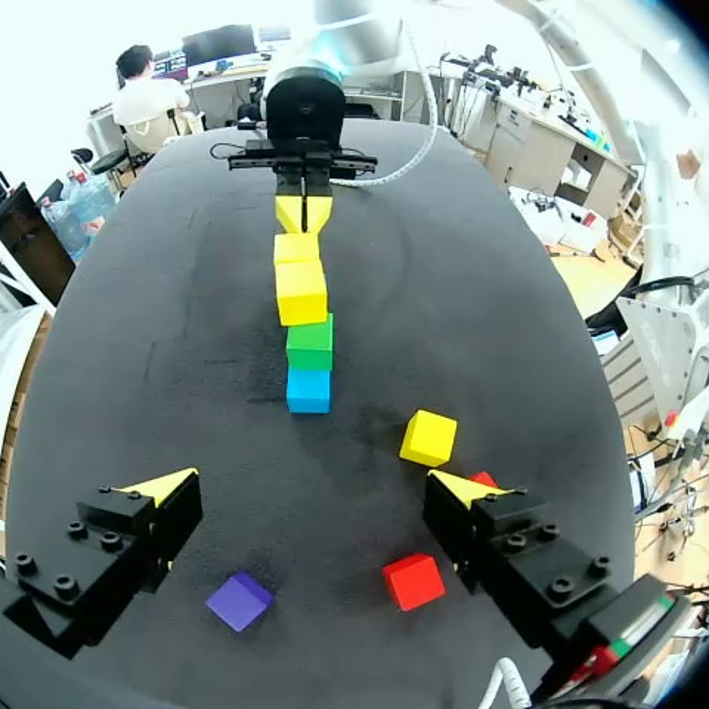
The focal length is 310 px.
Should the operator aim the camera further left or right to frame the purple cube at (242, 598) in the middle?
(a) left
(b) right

(a) left

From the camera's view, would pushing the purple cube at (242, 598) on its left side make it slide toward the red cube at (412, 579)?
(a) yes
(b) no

(a) yes

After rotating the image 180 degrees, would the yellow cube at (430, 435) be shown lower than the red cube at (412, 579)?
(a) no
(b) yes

(b) yes

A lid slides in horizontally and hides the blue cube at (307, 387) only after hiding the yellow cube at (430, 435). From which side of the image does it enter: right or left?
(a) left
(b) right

(b) right

